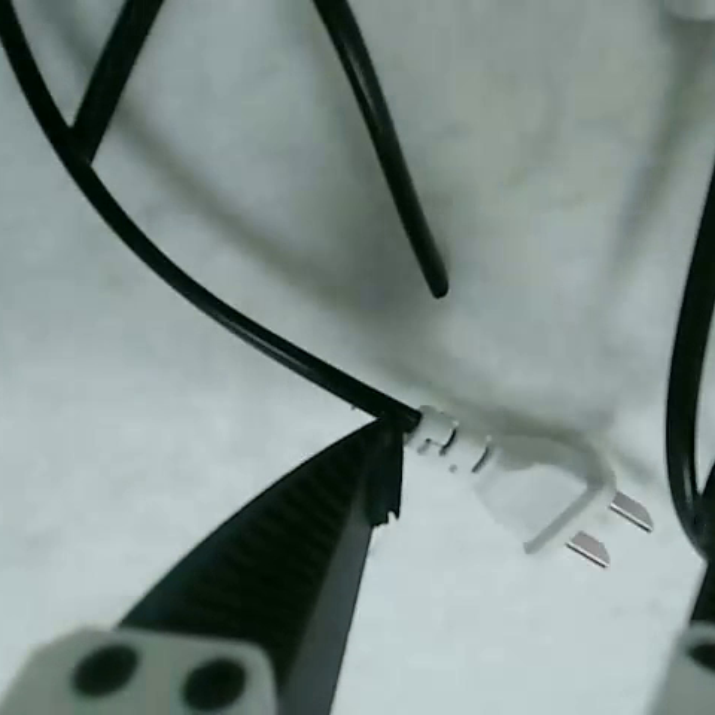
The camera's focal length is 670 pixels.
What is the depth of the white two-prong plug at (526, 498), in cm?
14.6
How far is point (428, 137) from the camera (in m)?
0.11
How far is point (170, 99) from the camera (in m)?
0.11
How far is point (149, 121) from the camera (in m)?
0.11
